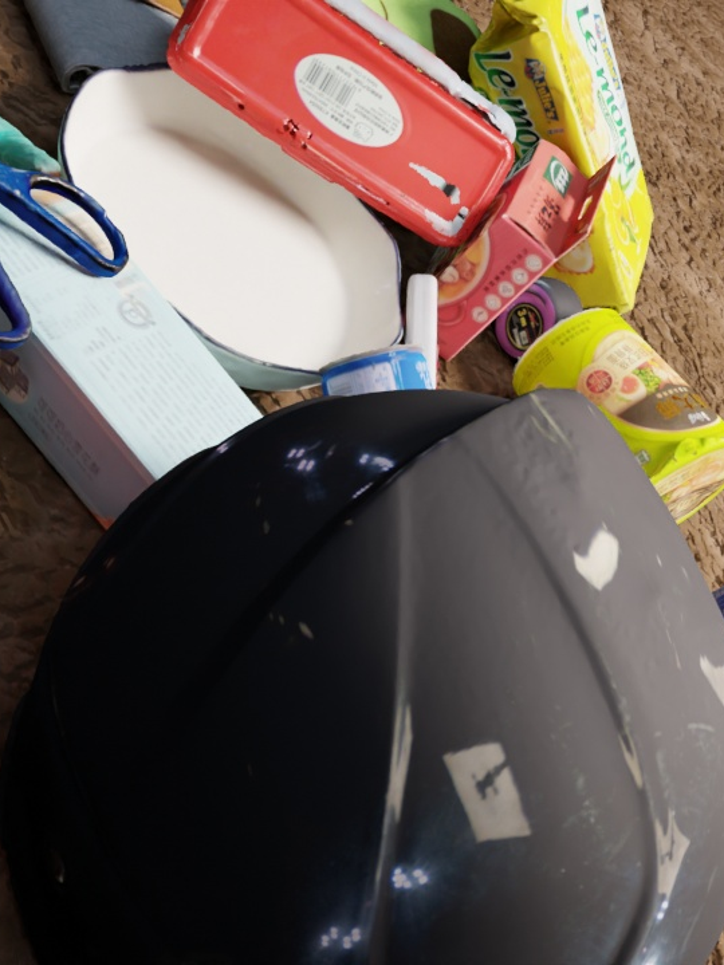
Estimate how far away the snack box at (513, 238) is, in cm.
75.4
